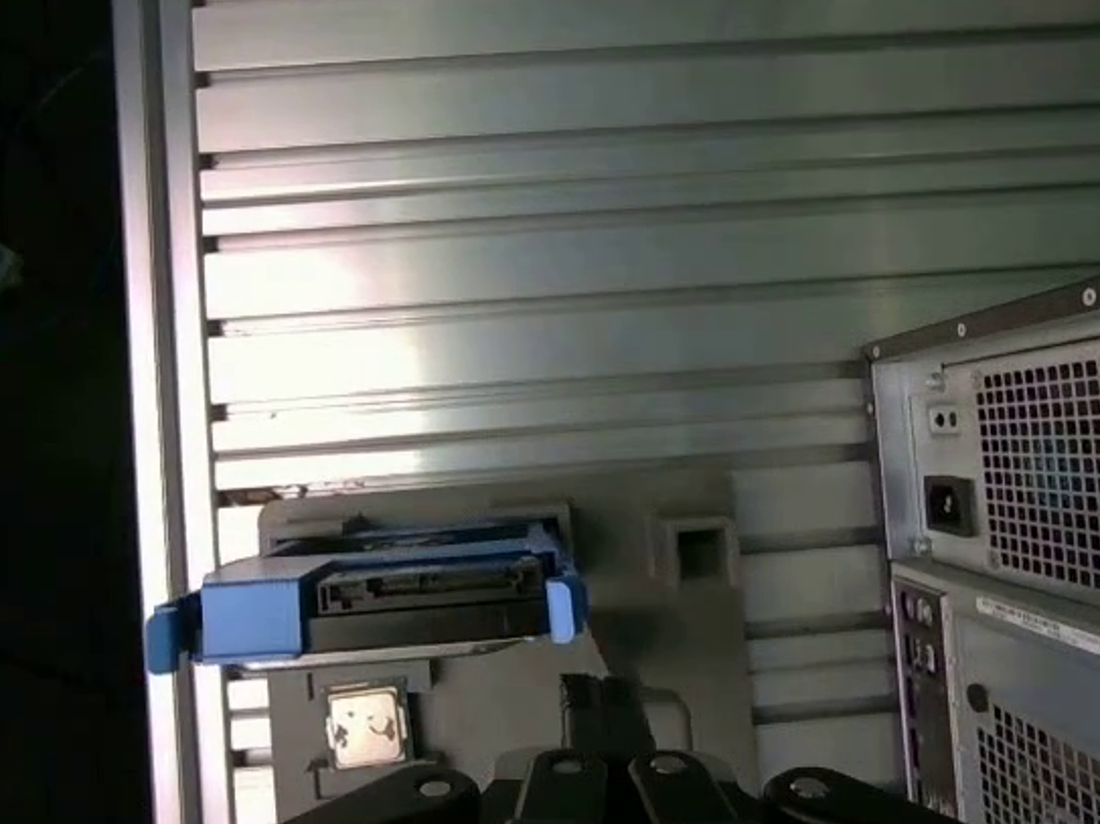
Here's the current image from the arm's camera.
grip width for the square silver chip	3.5 cm
measured depth of the square silver chip	34.8 cm
